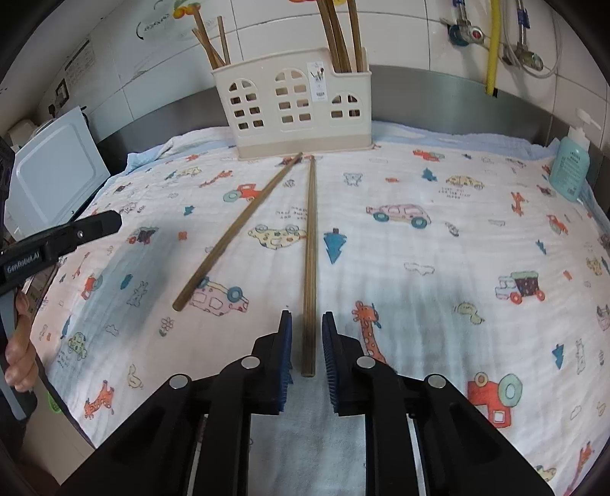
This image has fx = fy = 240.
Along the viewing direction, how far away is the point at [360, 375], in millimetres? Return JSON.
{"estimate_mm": 74}
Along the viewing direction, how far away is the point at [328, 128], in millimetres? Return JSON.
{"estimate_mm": 262}
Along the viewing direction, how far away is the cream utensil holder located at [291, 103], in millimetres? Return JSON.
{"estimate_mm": 237}
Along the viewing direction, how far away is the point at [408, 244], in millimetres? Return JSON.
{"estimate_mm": 165}
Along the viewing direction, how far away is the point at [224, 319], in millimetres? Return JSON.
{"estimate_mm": 144}
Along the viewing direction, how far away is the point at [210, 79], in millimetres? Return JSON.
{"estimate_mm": 332}
